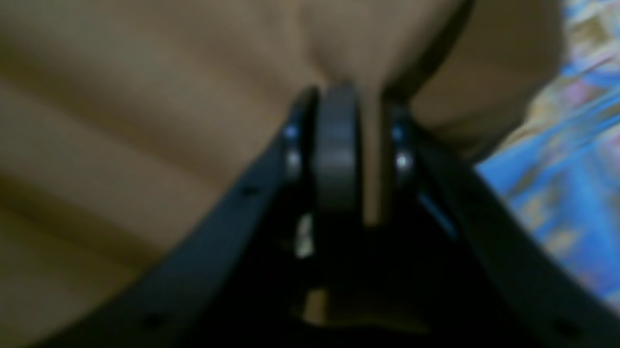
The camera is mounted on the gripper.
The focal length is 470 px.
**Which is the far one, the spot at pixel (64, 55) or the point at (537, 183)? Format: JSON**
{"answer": "point at (537, 183)"}

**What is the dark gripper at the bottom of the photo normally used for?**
It is normally used for grasping and holding objects.

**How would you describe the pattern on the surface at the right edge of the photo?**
It has a blurry, irregular pattern of blue with pale and yellowish patches.

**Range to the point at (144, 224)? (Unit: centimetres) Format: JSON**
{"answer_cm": 17.0}

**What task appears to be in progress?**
Handling or gripping fabric

